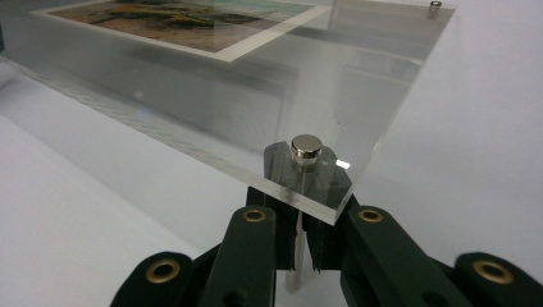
> What distance is the surface at (115, 159) from the camera at?
169 mm
> What distance is the surface at (453, 102) from the camera at?
162 mm
> What distance is the surface at (72, 250) from the camera at?
134 mm
